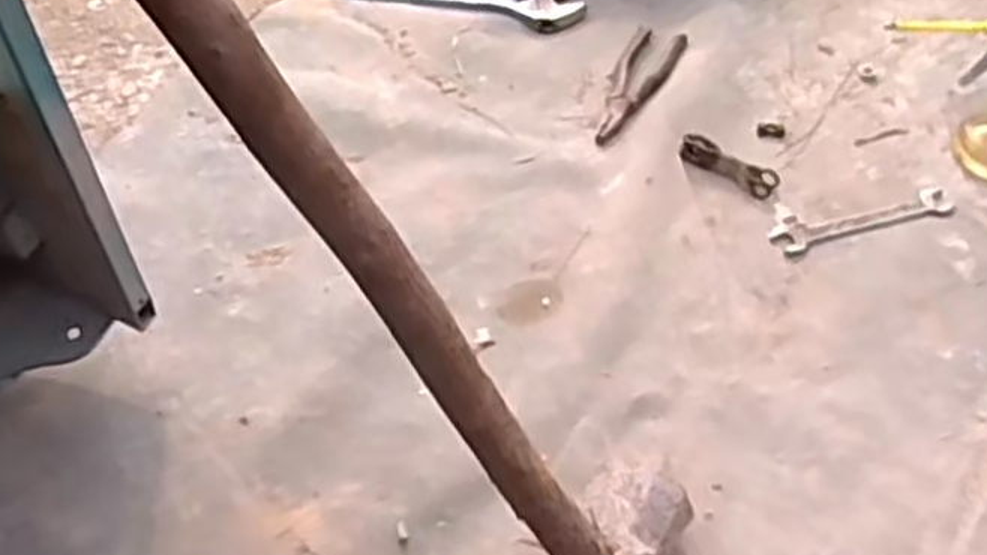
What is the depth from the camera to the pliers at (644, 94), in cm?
101.2
